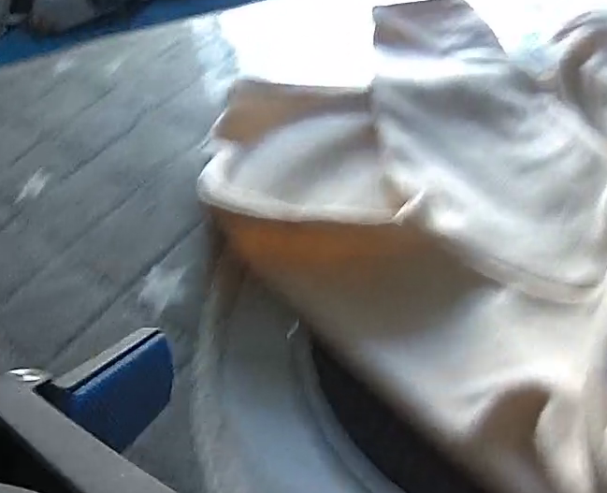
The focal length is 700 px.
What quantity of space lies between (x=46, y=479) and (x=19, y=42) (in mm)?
1560

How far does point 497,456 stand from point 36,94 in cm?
42.8

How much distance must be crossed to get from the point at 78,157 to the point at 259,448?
247 mm

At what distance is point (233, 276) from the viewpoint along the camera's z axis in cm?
31.6

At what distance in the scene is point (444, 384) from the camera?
9.36 inches

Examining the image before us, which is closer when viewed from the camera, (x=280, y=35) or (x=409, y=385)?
(x=409, y=385)

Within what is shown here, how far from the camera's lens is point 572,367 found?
0.225 m

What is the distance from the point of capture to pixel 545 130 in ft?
1.024

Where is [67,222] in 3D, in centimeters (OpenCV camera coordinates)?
(-13.1, -1.1, 37.1)

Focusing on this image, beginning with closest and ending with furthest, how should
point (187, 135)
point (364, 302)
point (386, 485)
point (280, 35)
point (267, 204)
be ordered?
point (386, 485)
point (364, 302)
point (267, 204)
point (187, 135)
point (280, 35)

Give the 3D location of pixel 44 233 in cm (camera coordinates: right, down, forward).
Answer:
(-14.4, -0.5, 36.6)

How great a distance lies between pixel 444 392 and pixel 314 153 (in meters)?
0.150

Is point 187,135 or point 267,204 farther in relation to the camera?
point 187,135

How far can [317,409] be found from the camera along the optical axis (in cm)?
25.6

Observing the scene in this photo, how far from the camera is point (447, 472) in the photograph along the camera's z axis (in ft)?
0.736

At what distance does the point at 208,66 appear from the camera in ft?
1.546

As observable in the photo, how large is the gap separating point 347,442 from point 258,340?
63mm

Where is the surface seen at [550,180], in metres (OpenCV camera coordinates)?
(0.108, -0.028, 0.290)

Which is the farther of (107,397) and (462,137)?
(462,137)

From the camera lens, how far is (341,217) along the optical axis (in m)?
0.279

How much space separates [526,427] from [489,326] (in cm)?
4.7

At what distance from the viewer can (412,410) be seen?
0.237 metres

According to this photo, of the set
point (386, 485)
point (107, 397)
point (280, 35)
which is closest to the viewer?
point (107, 397)
